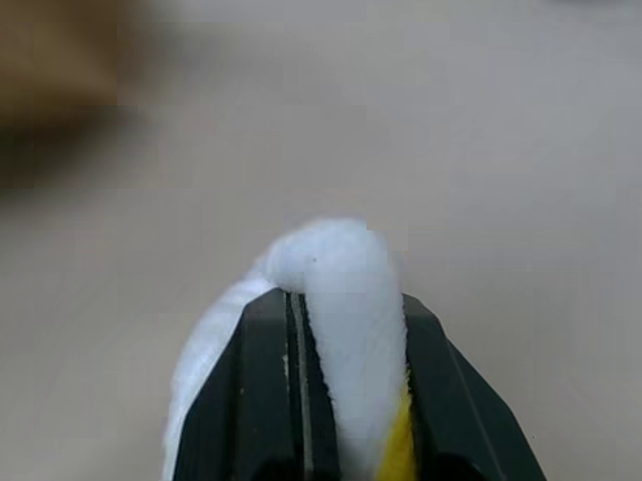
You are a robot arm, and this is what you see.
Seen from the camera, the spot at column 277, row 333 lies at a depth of 7 cm.
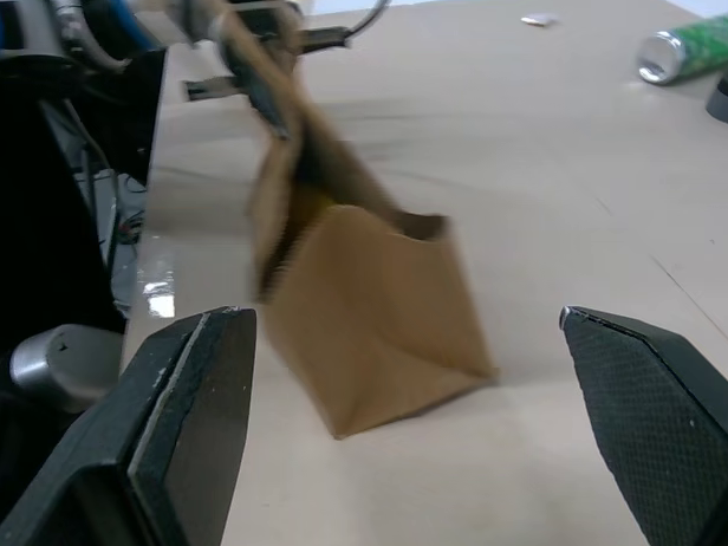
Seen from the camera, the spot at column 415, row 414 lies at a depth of 25 cm.
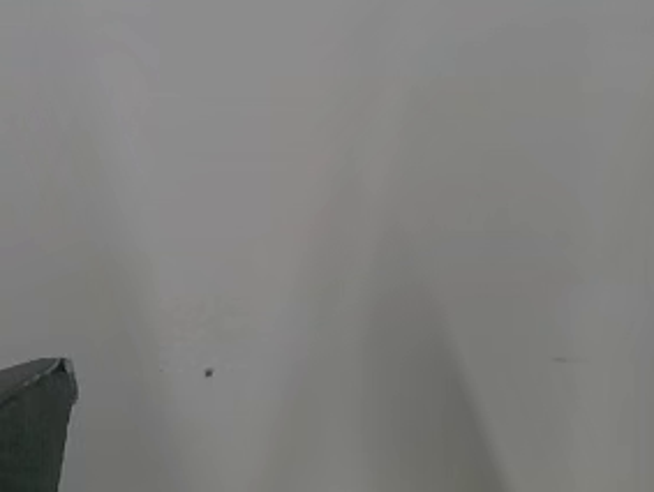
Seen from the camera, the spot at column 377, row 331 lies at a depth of 16 cm.
